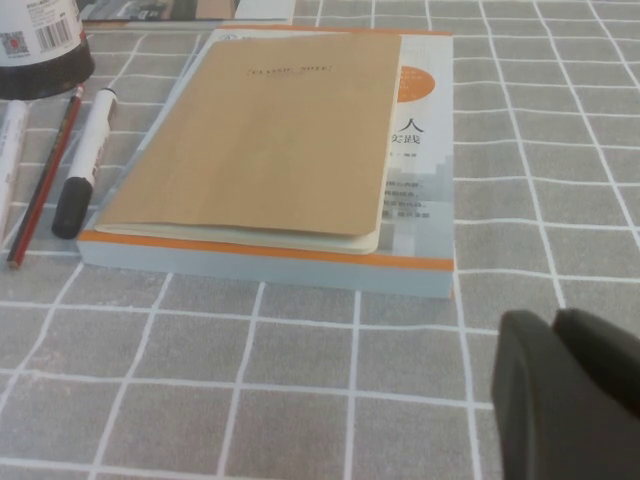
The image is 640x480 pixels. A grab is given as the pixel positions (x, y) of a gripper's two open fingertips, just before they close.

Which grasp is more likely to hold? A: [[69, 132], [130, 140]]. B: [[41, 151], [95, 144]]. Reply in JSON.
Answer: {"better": "A", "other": "finger_hits_object"}

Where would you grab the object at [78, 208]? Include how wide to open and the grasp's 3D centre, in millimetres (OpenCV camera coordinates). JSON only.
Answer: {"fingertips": [[61, 161], [121, 158]], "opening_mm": 36, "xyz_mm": [-136, -53, 374]}

